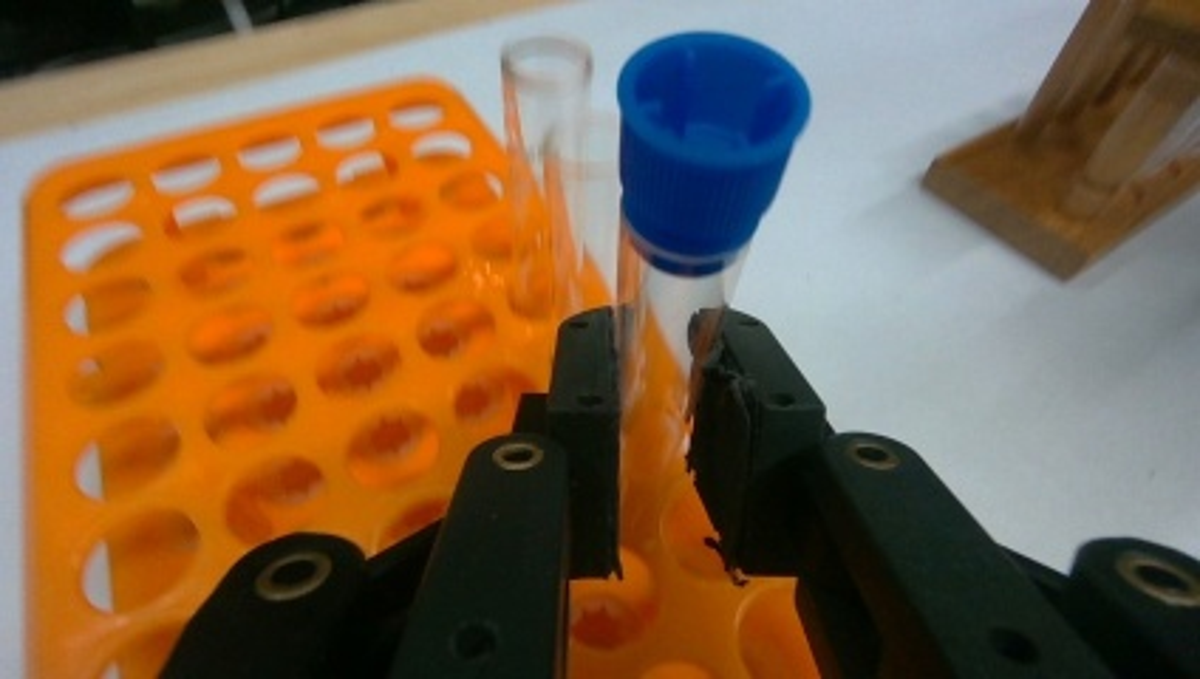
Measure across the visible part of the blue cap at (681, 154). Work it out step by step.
Actual size ≈ 1.5 cm
Edges: (621, 154), (788, 154)
Size in pixels = 788 − 621 = 167 px
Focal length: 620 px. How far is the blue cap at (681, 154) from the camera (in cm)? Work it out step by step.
Depth = focal length × actual size ÷ size in pixels = 620 × 1.5 ÷ 167 = 5.6 cm
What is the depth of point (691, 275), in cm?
6.4
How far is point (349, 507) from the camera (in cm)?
11.3
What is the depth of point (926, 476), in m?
0.07
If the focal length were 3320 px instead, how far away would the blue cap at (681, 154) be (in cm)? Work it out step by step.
Depth = focal length × actual size ÷ size in pixels = 3320 × 1.5 ÷ 167 = 29.8 cm
